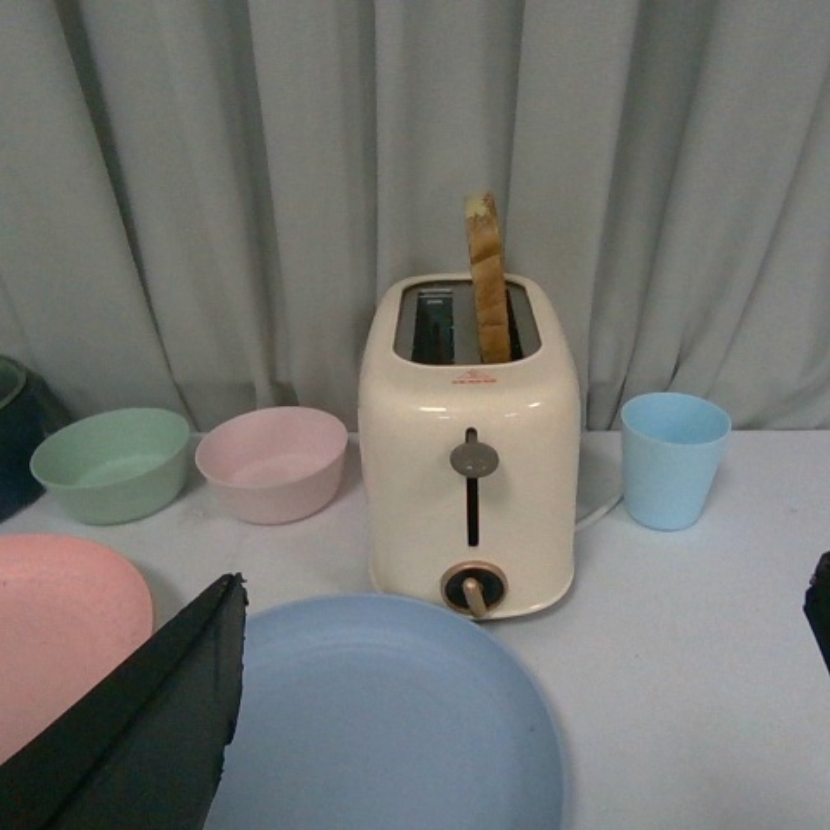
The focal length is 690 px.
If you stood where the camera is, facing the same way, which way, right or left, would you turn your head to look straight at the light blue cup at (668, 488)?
Right
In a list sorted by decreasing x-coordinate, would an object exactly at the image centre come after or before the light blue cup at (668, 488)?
After
